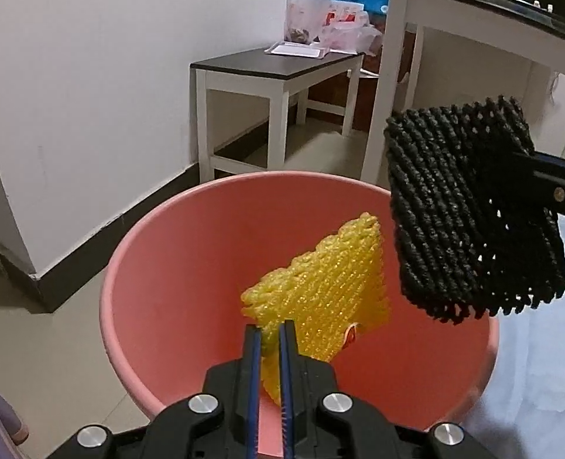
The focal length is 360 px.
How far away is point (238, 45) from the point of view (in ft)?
3.831

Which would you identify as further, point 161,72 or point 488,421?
point 161,72

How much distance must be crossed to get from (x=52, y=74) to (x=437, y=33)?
1746 mm

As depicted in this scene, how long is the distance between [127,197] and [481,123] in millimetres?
932

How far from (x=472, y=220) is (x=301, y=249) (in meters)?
0.176

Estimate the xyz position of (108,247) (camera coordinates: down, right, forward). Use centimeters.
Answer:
(4.7, -46.6, 88.6)

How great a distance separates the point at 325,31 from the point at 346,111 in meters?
0.430

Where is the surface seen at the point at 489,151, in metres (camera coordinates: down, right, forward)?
(-0.036, 0.093, 0.140)

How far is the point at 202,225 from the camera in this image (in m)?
0.263

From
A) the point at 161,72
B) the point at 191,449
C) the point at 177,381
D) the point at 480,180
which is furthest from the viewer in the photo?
the point at 161,72

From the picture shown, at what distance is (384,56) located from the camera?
0.711m

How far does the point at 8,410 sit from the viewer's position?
0.434 meters

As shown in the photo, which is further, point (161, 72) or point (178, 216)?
point (161, 72)

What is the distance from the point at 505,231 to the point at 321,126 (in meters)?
1.788

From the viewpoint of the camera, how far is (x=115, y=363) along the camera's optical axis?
135mm

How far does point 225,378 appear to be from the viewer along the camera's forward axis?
0.310 feet

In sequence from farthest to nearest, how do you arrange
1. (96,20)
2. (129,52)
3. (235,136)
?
(235,136)
(129,52)
(96,20)

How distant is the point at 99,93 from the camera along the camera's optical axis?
0.716 m

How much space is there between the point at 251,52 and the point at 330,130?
0.722 metres

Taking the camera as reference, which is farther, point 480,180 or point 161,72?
point 161,72

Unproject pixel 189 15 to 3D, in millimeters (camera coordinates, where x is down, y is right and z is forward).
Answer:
(-620, -261, 884)

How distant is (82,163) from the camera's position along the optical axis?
738 mm

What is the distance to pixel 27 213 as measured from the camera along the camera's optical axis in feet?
2.068
